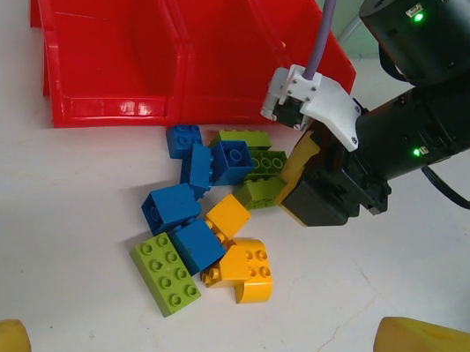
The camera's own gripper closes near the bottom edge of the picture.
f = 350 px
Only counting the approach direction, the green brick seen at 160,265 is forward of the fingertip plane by seventeen centimetres.
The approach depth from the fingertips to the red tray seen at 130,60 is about thirty-five centimetres.
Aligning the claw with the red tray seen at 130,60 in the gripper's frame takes eight centimetres to the left and five centimetres up.
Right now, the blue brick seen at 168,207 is twenty-one centimetres from the gripper tips.
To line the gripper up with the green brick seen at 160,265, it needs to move three centimetres to the left.
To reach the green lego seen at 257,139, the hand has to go right.
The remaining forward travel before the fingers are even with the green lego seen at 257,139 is thirty-one centimetres.
